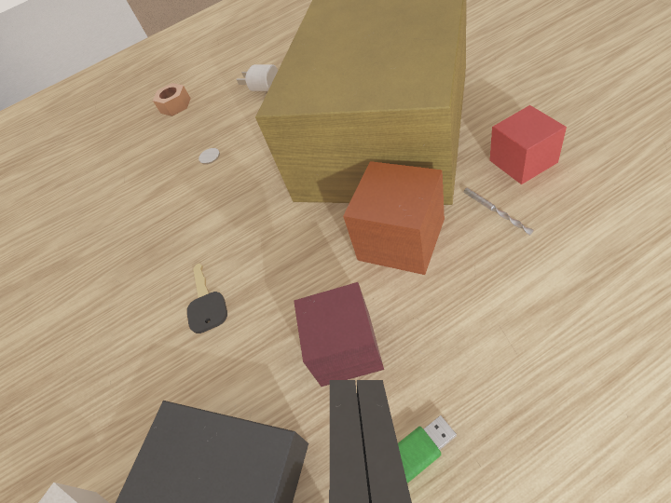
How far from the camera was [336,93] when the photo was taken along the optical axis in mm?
286

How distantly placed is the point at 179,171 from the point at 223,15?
30.8cm

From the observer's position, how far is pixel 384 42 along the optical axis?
1.014 feet

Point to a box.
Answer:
(367, 94)

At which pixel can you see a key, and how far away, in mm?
[205,305], 313 mm

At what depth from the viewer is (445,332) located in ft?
0.870

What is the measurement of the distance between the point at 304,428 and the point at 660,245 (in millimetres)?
239

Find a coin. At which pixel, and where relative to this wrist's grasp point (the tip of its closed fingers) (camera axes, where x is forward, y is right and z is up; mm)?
(209, 156), offset (251, -128, 148)

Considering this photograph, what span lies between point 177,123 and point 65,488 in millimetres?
354

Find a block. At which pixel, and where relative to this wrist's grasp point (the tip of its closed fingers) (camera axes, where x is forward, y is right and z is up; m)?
(337,334), offset (0.070, -0.006, 0.012)

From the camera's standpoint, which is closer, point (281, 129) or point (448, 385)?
point (448, 385)

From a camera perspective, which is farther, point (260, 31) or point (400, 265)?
point (260, 31)

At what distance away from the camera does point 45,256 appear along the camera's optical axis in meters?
0.389

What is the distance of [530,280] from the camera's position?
272 millimetres

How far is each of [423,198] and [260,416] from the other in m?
0.162

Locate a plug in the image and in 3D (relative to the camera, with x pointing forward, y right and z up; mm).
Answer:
(424, 446), at (223, 45, -99)

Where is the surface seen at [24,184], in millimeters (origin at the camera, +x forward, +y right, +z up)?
(465, -328, 70)

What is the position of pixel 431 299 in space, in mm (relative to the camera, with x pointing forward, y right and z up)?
(280, 61, -31)

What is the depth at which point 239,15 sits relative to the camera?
0.590 metres

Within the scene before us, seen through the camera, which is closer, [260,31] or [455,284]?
[455,284]

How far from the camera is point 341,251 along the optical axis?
1.046 ft

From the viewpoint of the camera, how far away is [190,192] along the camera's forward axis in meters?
0.396

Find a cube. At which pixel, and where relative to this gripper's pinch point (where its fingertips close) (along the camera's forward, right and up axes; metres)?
[396, 216], offset (0.096, 0.029, 0.078)
